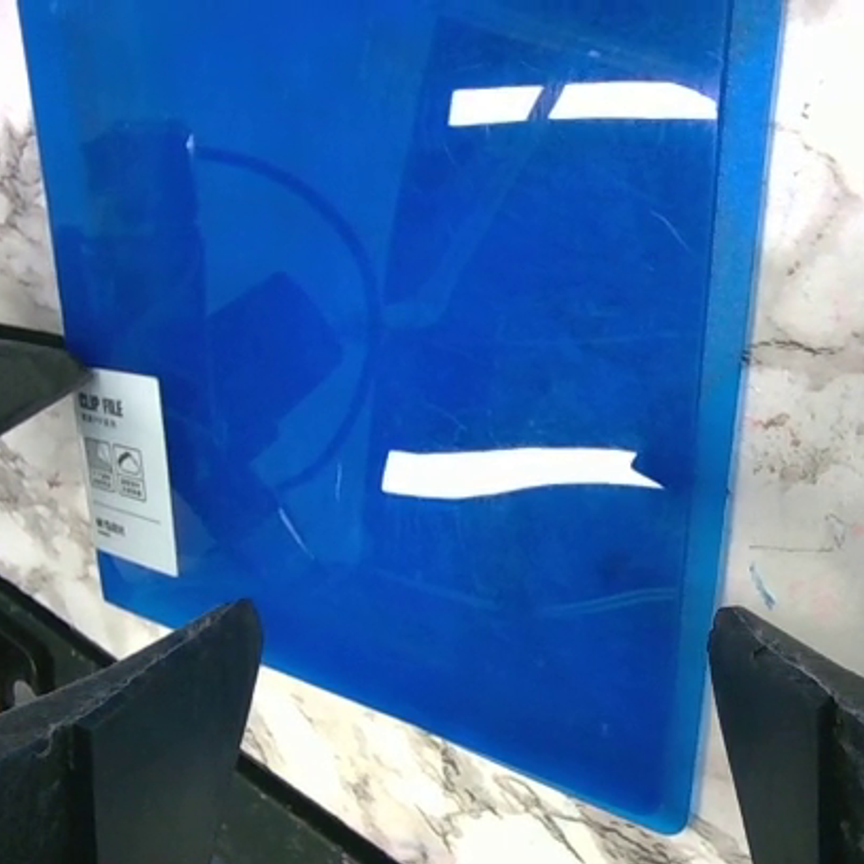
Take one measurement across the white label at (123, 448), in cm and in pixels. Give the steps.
Physical size ≈ 6.9 cm
Opposite edges: (115, 372), (136, 562)
Size in the image = √((136 - 115)² + (562 - 372)²) = 191 px
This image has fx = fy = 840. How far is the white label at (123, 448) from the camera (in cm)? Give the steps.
Distance from the camera = focal length × physical size / size in the image = 840 × 6.9 / 191 = 30.3 cm
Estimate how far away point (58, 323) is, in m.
0.336
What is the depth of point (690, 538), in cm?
18.6
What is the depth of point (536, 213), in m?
0.188
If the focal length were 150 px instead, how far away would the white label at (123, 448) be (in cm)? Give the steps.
Distance from the camera = focal length × physical size / size in the image = 150 × 6.9 / 191 = 5.4 cm
